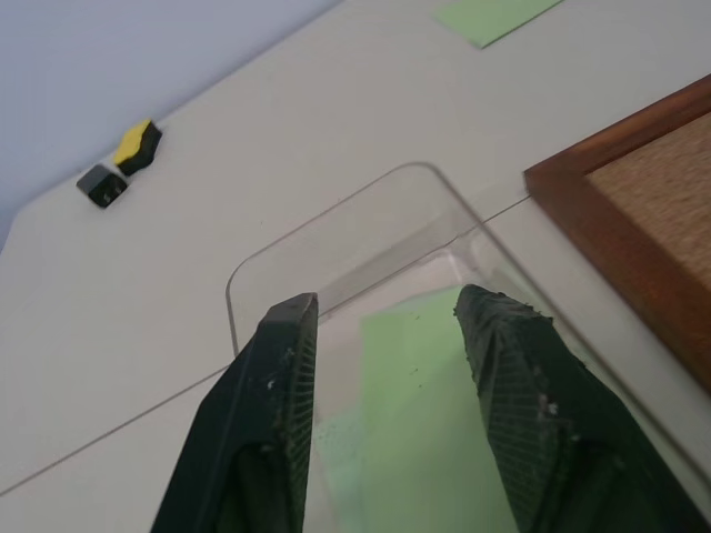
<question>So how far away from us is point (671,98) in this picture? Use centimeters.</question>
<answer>20.0</answer>
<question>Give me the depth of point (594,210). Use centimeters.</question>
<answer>18.4</answer>
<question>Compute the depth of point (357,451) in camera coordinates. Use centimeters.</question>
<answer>17.3</answer>
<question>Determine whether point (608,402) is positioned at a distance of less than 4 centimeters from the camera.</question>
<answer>no</answer>
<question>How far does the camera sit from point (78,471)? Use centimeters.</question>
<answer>24.9</answer>
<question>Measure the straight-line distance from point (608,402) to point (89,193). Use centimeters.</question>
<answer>49.4</answer>
